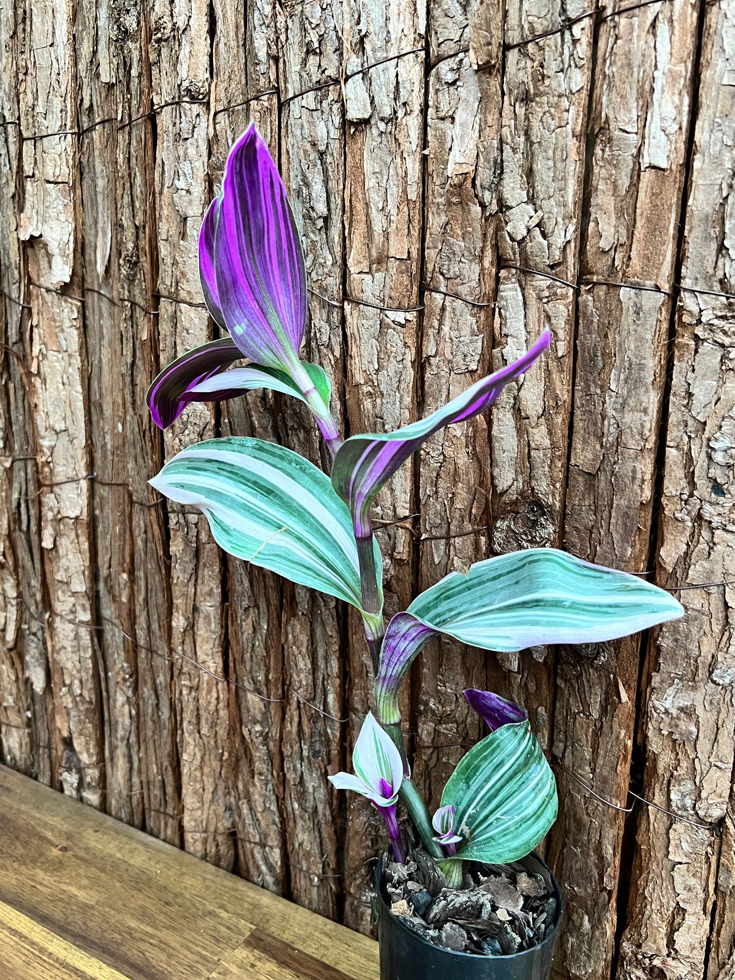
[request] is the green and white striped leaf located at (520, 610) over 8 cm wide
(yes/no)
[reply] No
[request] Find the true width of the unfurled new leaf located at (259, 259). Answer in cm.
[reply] Edge to edge, the unfurled new leaf located at (259, 259) spans 3.1 cm.
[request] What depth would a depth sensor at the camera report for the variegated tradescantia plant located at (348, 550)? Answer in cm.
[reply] In camera coordinates, the variegated tradescantia plant located at (348, 550) has a depth of 37.6 cm.
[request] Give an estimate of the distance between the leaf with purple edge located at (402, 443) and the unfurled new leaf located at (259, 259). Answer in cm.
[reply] The straight-line distance between the leaf with purple edge located at (402, 443) and the unfurled new leaf located at (259, 259) is 9.0 cm.
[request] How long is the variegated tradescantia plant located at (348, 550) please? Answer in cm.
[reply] The true length of the variegated tradescantia plant located at (348, 550), not its pixel size, is 25.0 cm.
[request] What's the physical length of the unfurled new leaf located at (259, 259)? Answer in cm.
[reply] From one end to the other, the unfurled new leaf located at (259, 259) is roughly 8.3 cm.
